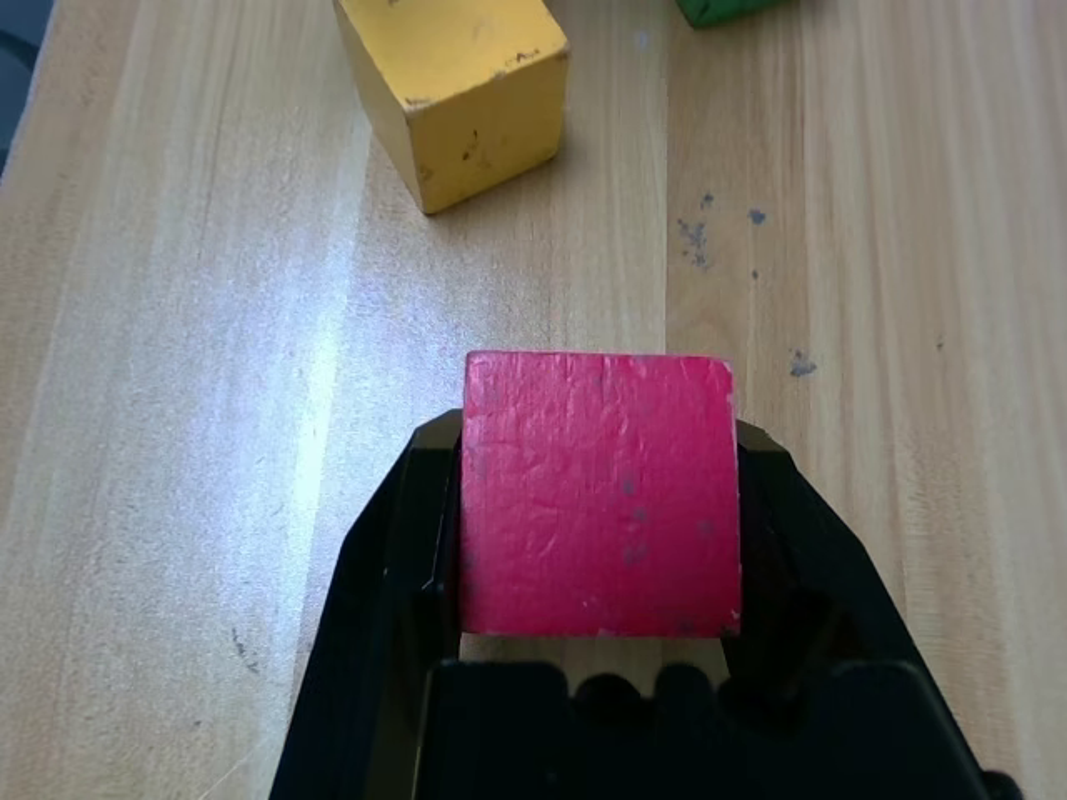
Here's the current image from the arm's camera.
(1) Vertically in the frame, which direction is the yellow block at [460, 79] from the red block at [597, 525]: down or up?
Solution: up
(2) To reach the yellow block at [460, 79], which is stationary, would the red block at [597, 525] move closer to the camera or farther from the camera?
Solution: farther
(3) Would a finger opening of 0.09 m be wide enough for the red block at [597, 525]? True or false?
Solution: true
